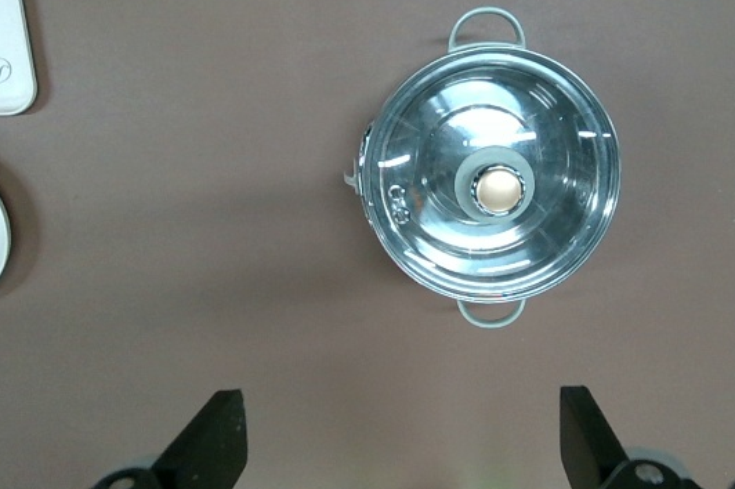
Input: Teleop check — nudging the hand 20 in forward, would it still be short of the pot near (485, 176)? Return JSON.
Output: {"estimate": false}
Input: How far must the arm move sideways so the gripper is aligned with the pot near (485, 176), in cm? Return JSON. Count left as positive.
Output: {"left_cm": -5.3}
